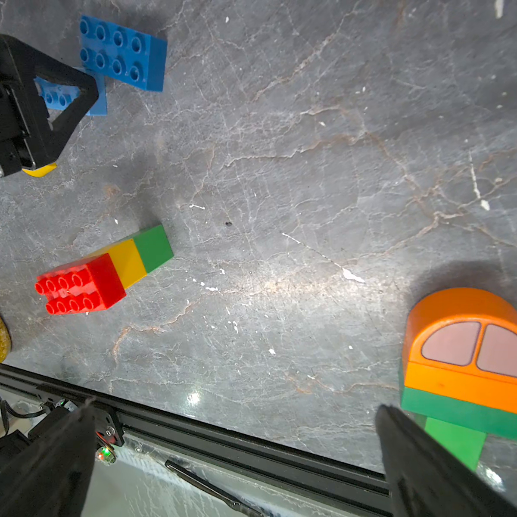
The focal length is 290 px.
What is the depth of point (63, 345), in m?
0.44
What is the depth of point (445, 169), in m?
0.17
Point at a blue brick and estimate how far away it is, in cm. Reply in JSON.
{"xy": [120, 52], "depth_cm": 20.7}
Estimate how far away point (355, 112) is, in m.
0.18
